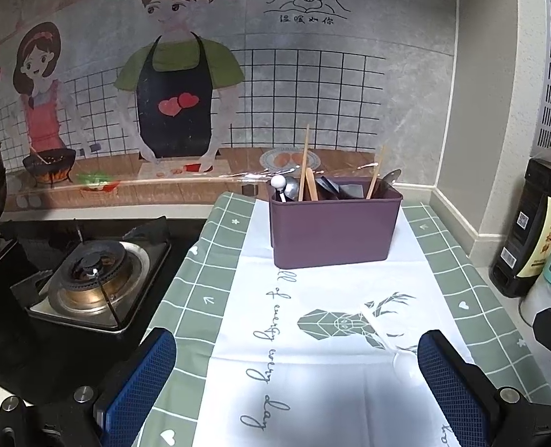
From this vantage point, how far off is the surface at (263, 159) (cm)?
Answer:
58.3 centimetres
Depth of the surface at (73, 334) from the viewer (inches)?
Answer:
11.9 inches
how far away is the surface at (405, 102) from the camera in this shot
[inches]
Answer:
19.8 inches
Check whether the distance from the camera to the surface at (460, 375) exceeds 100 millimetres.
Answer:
no
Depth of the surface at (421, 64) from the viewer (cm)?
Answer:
46.1 centimetres
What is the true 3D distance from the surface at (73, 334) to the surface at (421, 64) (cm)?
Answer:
70.9 centimetres
